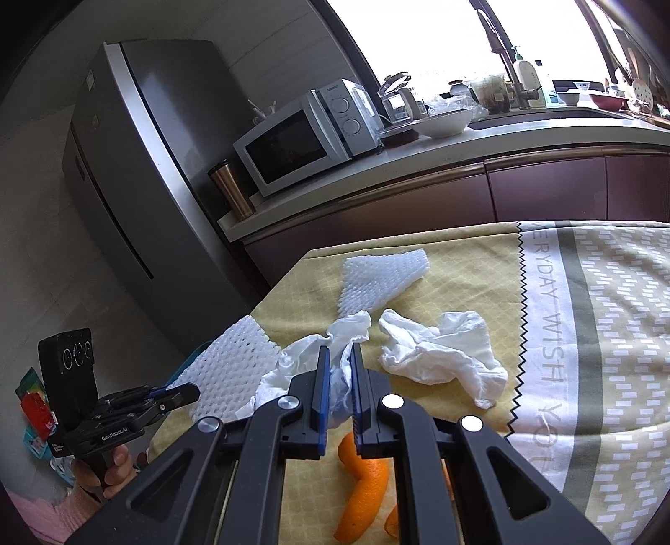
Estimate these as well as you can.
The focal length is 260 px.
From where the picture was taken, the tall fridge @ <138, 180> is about 59.8 centimeters away.
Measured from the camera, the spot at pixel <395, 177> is 50.8 centimeters away.
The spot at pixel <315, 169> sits 72.9 centimeters from the camera.
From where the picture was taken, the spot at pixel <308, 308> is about 34.0 centimeters away.
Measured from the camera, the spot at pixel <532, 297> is 18.7 centimeters away.
